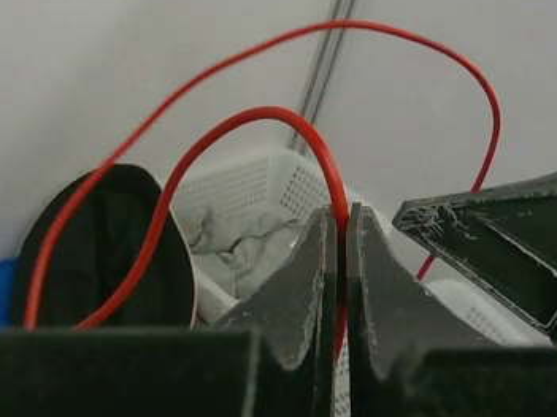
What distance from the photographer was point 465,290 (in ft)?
2.933

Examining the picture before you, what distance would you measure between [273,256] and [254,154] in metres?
0.236

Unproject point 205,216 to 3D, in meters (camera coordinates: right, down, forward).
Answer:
(-0.102, 0.010, 0.911)

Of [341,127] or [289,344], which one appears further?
[341,127]

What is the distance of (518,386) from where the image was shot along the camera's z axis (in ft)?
0.104

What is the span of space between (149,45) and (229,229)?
280mm

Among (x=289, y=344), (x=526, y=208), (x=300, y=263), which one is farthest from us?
(x=526, y=208)

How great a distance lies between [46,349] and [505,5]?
84.7cm

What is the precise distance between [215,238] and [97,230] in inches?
7.00

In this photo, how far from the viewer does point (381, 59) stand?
37.11 inches

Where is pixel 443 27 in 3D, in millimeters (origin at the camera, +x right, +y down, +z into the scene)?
(235, -258, 848)

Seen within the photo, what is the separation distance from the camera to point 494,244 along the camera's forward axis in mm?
266

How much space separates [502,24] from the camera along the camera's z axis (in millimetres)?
784

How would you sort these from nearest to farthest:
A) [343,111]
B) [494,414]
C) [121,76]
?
[494,414]
[121,76]
[343,111]

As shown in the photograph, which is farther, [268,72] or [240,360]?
[268,72]

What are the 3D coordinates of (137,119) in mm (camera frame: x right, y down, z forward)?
(-187, -121, 851)

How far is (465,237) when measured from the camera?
0.271m

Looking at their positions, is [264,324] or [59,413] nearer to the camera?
[59,413]

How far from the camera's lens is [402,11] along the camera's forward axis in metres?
0.891

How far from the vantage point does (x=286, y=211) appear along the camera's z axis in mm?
1106

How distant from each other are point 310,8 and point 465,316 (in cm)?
51.7

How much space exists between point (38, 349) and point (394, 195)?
97.7cm

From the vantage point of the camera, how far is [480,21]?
31.74 inches
